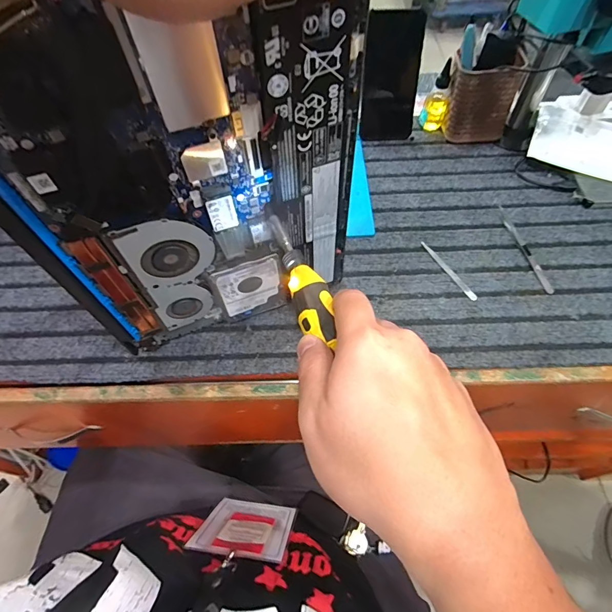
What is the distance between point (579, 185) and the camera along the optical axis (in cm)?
53.5

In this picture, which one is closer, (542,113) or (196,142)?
(196,142)

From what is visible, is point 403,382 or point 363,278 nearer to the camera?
point 403,382

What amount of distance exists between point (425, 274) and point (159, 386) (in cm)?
33.6

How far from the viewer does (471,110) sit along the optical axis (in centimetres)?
56.3

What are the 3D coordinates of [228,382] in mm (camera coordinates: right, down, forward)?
(-84, 83, 424)

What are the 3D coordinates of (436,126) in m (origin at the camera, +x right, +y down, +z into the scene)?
(0.210, -0.287, 0.626)

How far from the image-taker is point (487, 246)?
0.50 metres

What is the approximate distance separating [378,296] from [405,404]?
0.29 meters

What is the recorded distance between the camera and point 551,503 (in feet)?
3.39

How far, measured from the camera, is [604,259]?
0.48 m

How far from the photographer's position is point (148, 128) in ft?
0.77

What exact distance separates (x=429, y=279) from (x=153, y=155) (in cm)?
34.5

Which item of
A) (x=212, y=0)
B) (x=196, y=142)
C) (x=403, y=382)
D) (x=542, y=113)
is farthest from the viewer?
(x=542, y=113)

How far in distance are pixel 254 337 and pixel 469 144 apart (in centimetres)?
45.4

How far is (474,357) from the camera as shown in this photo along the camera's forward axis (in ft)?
1.39

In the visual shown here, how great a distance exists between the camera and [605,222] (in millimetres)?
516

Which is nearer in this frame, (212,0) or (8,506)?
(212,0)

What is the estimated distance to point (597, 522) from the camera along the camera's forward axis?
0.95 meters

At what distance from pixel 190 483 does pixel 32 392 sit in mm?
249

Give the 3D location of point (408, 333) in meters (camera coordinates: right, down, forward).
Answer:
(0.056, 0.015, 0.214)

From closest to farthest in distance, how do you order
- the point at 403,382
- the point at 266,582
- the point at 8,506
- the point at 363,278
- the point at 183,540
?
the point at 403,382, the point at 266,582, the point at 183,540, the point at 363,278, the point at 8,506

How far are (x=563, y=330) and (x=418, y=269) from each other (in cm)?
17.1
